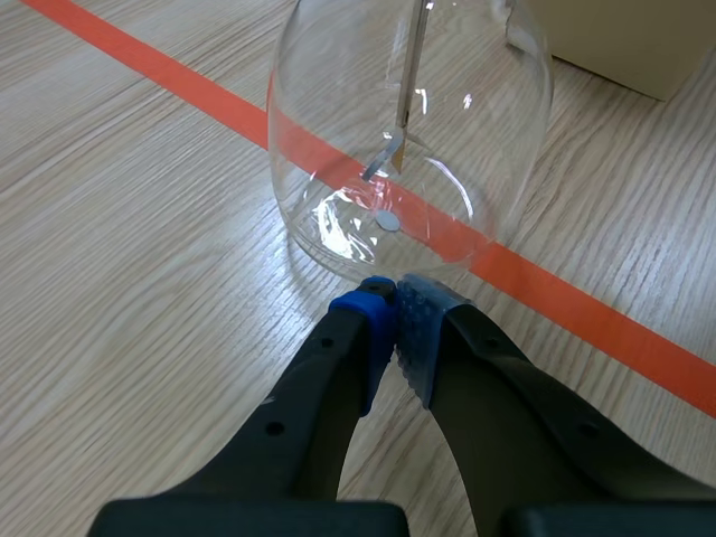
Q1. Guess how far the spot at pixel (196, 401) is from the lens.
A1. 5.9 in

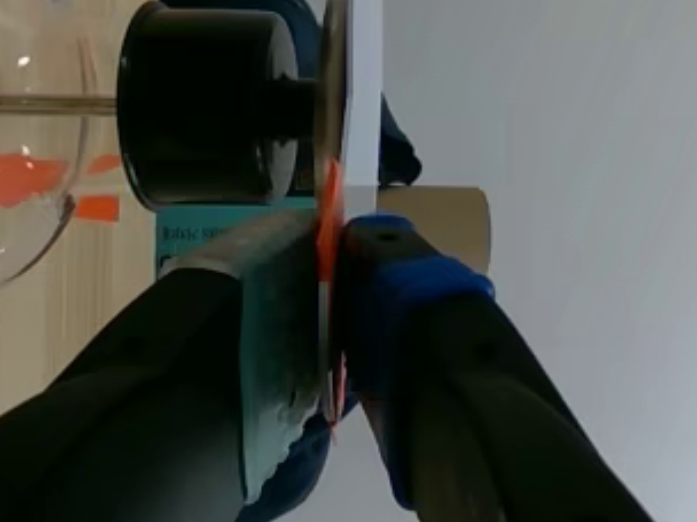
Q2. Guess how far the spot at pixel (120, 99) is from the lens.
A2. 6.2 in

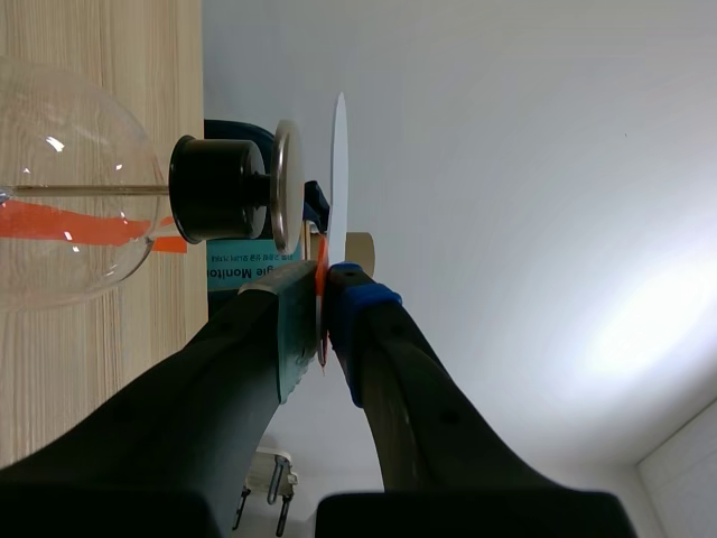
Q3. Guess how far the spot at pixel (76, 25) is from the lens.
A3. 11.1 in

